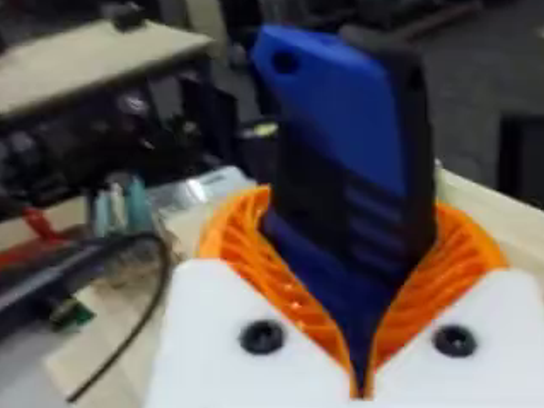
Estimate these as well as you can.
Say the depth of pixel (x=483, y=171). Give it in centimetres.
approx. 255.3 cm
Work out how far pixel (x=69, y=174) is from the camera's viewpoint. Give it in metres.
approx. 2.269 m
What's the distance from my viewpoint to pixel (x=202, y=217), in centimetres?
approx. 104.9 cm
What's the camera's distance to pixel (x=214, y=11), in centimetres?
approx. 402.7 cm
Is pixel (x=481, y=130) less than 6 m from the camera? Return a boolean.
true
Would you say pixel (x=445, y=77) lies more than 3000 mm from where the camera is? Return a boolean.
true
